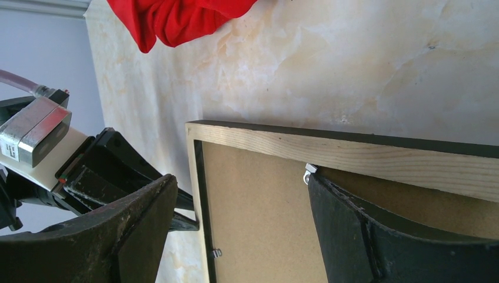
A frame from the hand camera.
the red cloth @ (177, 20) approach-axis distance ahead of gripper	0.114 m
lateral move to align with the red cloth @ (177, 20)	left 0.050 m
